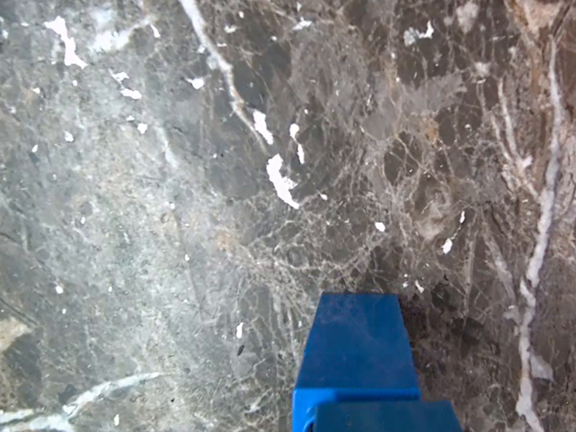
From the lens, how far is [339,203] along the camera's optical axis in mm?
180

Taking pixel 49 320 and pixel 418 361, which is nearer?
pixel 418 361

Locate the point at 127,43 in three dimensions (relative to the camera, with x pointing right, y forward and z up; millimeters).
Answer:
(-59, 185, 61)

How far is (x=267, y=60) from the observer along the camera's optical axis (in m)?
0.177

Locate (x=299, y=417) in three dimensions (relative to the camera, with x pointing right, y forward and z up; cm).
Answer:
(0.4, 11.3, -4.7)

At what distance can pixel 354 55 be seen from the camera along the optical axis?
0.171 meters

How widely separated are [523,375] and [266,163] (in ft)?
0.452

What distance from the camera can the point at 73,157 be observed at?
0.638ft

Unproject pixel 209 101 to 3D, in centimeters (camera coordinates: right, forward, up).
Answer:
(-2.9, 18.3, 4.2)

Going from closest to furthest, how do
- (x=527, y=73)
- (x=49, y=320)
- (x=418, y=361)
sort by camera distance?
(x=527, y=73)
(x=418, y=361)
(x=49, y=320)

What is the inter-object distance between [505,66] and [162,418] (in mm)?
197

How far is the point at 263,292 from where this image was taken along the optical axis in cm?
19.0

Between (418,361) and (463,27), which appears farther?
(418,361)

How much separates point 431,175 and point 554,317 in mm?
79

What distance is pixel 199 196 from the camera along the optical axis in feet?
0.619

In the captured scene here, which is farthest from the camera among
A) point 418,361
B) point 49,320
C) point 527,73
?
point 49,320

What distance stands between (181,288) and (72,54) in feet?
0.306

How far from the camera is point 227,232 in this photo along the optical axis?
18.9 cm

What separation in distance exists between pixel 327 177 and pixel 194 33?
0.235 feet

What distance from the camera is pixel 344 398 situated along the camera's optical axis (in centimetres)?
11.1

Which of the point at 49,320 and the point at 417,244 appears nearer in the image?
the point at 417,244

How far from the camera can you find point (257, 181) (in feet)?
0.603

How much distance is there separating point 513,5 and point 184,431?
21.3 cm
